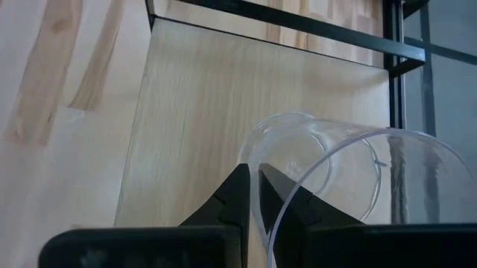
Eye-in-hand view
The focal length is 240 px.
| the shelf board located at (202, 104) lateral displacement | Left by 0.035 meters |
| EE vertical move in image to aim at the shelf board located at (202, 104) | Up |
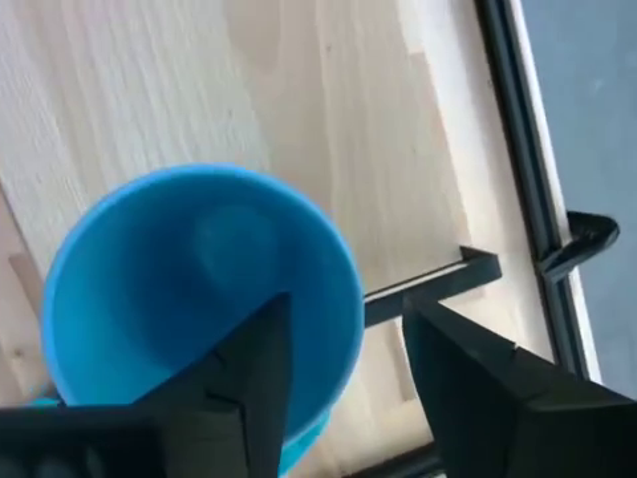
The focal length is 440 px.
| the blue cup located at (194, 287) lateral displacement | Left by 0.056 meters |
